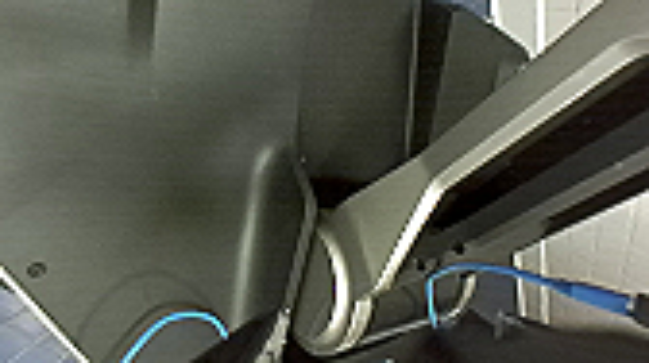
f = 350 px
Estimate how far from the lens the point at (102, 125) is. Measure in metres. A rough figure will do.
Roughly 0.22 m from the viewpoint.
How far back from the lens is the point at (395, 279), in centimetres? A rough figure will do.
Roughly 27 cm from the viewpoint.
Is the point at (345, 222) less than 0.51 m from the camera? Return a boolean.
True
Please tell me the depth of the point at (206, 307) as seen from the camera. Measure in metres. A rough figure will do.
Roughly 0.29 m from the viewpoint.
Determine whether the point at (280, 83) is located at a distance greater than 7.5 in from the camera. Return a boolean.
True
